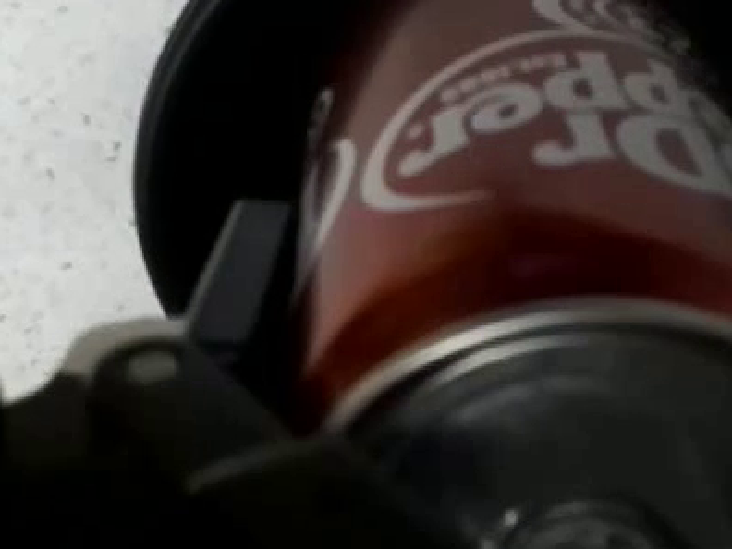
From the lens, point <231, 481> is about 3.9 inches away.
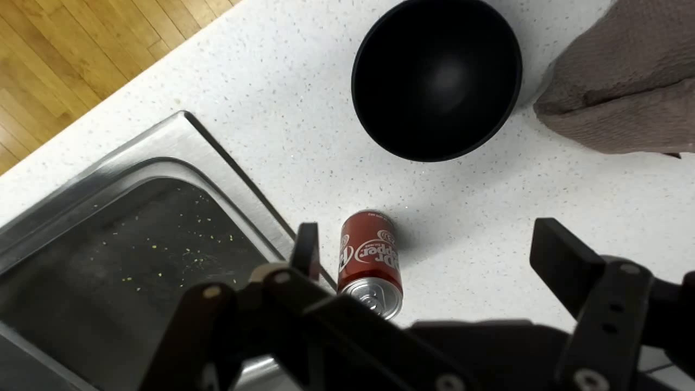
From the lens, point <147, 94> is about 14.0 inches away.
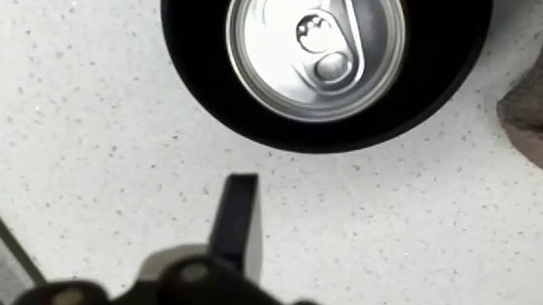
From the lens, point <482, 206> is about 15.5 inches away.
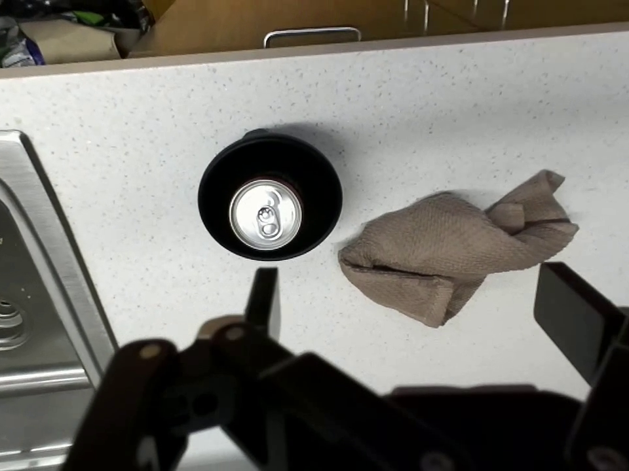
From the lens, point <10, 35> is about 30.0 inches away.
